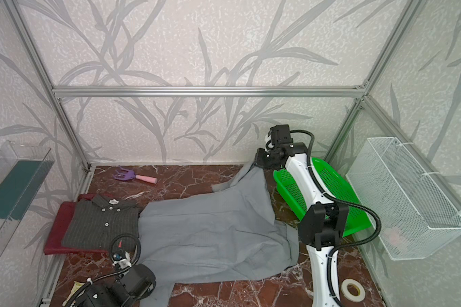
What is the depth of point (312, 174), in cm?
69.1
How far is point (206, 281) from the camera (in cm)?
88.3
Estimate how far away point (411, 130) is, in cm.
79.6
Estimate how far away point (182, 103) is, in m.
1.036
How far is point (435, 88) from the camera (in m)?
0.717
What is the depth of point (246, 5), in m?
0.778
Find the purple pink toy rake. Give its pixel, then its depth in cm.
(125, 174), 121.3 cm
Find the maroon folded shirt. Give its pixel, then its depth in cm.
(61, 219), 102.1 cm
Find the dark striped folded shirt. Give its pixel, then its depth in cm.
(99, 221), 96.7 cm
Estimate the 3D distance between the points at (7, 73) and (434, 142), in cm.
128.5
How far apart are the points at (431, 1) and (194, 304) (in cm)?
115.7
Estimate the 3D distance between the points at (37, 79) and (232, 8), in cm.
71.9
